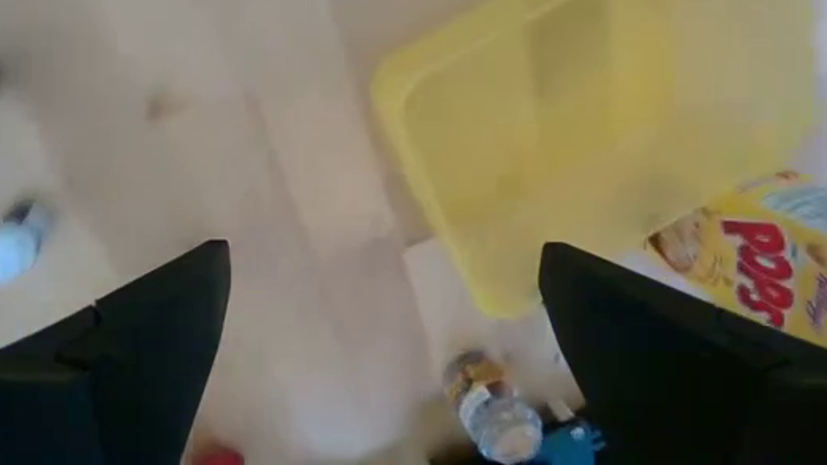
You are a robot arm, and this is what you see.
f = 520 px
A puck slides from the yellow tray at pixel (585, 109) horizontally toward the right border of the image. Will it go over the image's central vertical line? -> no
If something struck the yellow tray at pixel (585, 109) on its right as seen in the photo, would the yellow tray at pixel (585, 109) move toward the edge or the middle of the frame? -> the middle
